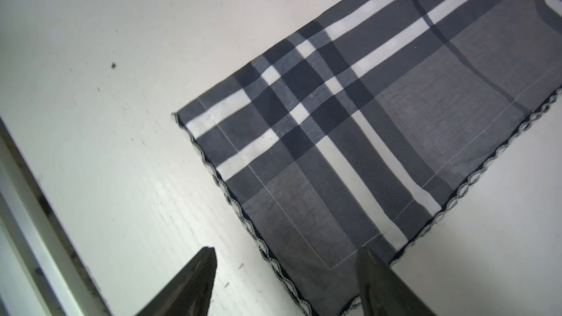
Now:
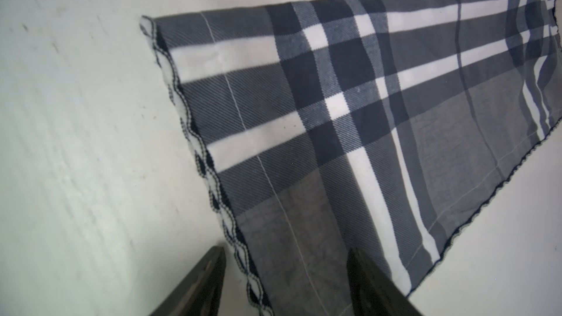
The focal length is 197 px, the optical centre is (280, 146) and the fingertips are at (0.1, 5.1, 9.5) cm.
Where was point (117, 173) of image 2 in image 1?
[178, 194]
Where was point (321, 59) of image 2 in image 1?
[278, 87]
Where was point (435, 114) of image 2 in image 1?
[403, 82]
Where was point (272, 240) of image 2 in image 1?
[268, 215]
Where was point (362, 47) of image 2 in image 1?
[308, 64]
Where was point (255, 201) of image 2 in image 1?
[252, 193]
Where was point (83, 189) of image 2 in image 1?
[166, 206]
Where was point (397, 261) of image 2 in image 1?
[382, 216]
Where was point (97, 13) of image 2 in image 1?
[155, 120]
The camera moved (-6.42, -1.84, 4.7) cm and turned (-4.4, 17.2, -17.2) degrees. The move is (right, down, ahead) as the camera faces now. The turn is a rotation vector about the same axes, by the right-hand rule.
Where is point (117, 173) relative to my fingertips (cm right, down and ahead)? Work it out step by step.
In image 1: (178, 194)
Lens distortion: small
Corrected for the turn = (178, 194) rotated by (4.4, -17.2, 17.2) degrees = (78, 138)
Shift in x = 78 − 117 = -39 px
Pixels from centre = 78 − 280 = -202 px
Depth = (focal length × move right − pixels from centre × move ahead) ÷ shift = (197 × (-6.42) − (-202) × 4.7) ÷ (-39) = (-1264.74 − (-949.4)) ÷ (-39) = -315.34 ÷ (-39) = 8.1 cm
Right of the camera = (x − centre x) × depth ÷ focal length = (117 − 280) × 8.1 ÷ 197 = -6.7 cm
Down from the camera = (y − centre y) × depth ÷ focal length = (173 − 146) × 8.1 ÷ 197 = 1.1 cm
Offset = (right, down, depth) − fingertips = (-6.7, 1.1, 8.1) − (0.1, 5.1, 9.5) = (-6.8, -4.0, -1.4) cm
Is that point where the fingertips would close? no
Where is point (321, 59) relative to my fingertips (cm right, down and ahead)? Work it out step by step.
In image 1: (278, 87)
Lens distortion: small
Corrected for the turn = (278, 87) rotated by (4.4, -17.2, 17.2) degrees = (238, 61)
Shift in x = 238 − 321 = -83 px
Pixels from centre = 238 − 280 = -42 px
Depth = (focal length × move right − pixels from centre × move ahead) ÷ shift = (197 × (-6.42) − (-42) × 4.7) ÷ (-83) = (-1264.74 − (-197.4)) ÷ (-83) = -1067.34 ÷ (-83) = 12.9 cm
Right of the camera ≈ 2.7 cm
Down from the camera ≈ -5.3 cm
Offset = (right, down, depth) − fingertips = (2.7, -5.3, 12.9) − (0.1, 5.1, 9.5) = (2.6, -10.4, 3.4) cm
Is that point where the fingertips would close? no
